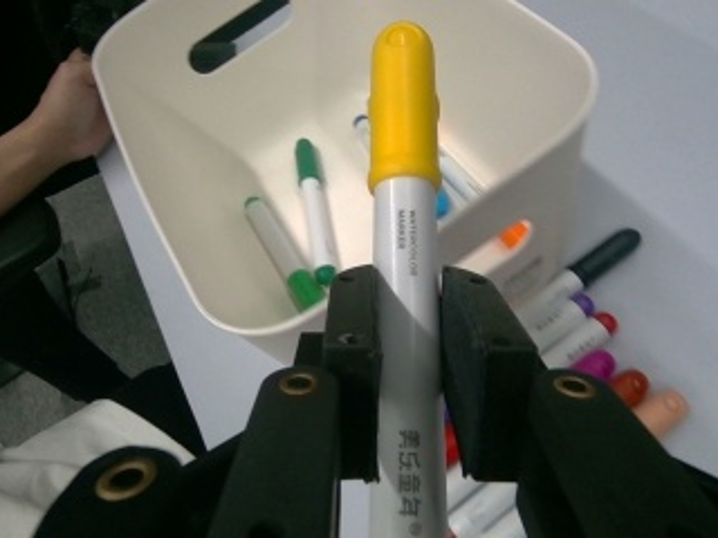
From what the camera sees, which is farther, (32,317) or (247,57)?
(32,317)

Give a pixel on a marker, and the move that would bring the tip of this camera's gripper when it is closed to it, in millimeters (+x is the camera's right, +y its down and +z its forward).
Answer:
(404, 202), offset (1, -23, -11)

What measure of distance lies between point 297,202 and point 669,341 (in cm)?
25.9

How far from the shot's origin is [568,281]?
277mm

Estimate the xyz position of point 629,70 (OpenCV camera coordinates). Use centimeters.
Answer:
(19.2, -14.1, 34.4)

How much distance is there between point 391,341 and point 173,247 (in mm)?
136

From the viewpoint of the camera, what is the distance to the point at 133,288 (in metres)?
1.326

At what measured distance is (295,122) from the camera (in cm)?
40.1

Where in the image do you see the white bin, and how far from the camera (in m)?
[557,68], 0.204 m

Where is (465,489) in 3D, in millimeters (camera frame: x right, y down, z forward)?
(54, 112, 245)

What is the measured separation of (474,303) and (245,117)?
34.1 cm

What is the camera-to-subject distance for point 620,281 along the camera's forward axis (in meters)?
0.282

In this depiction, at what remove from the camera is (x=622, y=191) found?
1.002 ft

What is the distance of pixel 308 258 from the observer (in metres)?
0.348

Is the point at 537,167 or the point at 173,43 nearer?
the point at 537,167

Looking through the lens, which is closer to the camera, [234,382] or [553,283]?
[553,283]

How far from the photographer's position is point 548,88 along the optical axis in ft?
0.717

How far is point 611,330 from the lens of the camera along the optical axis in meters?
0.263

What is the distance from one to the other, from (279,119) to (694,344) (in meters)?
0.323
